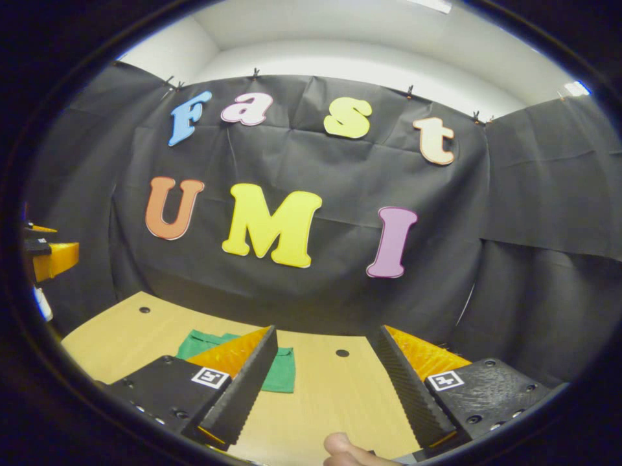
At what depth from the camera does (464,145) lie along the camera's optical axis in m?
0.699

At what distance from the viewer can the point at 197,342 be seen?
561 millimetres

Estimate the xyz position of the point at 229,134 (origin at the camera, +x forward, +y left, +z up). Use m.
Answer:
(0.726, 0.348, 0.465)

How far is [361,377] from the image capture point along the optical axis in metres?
0.515

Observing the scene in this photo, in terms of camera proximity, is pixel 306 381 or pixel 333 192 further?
pixel 333 192

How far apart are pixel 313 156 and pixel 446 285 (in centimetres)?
80.9

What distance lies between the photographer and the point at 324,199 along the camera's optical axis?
0.748 metres

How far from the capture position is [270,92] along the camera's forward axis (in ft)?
2.425

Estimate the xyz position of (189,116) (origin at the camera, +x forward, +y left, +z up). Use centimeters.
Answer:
(70.4, 59.6, 63.0)

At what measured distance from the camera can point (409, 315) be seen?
0.749 m

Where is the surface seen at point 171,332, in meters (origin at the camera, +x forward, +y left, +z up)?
(0.561, 0.543, -0.414)

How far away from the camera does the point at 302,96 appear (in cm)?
73.1

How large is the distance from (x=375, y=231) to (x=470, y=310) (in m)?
0.599

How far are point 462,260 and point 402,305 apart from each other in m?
0.350

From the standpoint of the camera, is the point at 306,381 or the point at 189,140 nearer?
the point at 306,381

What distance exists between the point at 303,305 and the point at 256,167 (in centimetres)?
63.3

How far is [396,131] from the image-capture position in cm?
74.2

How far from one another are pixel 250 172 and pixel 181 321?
74.3 cm

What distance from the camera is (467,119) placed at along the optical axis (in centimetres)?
70.2

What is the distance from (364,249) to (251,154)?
1.979 ft

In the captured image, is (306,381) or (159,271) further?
(159,271)
